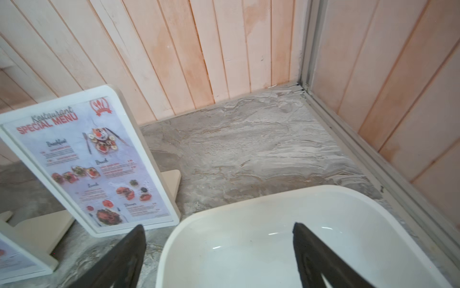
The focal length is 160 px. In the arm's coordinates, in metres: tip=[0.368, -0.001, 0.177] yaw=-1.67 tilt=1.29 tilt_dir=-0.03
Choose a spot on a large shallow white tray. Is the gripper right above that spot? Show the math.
Large shallow white tray: at (248, 201)
Where the gripper would land: (253, 283)
Error right in the image ~ 0.009 m (as if seen from straight overhead; perspective puts the point's pixel left of the landing spot)
Error up in the image ~ 0.064 m
Image right, in the arm's axes = (cos(yaw), sin(yaw)) = (cos(-1.67), sin(-1.67)) = (-0.099, -0.995)
Image up, in the arm's axes = (-sin(yaw), cos(yaw)) = (0.995, -0.099)
Move = error right * image right + error up * image up = 0.009 * (-0.099, -0.995) + 0.064 * (0.995, -0.099) = (0.063, -0.015) m
New position = tip + move = (0.368, -0.001) + (0.063, -0.015) = (0.431, -0.016) m
Length of the move = sqrt(0.063**2 + (-0.015)**2) = 0.065 m
Lined up (within 0.02 m)? 0.065 >= 0.02, so no
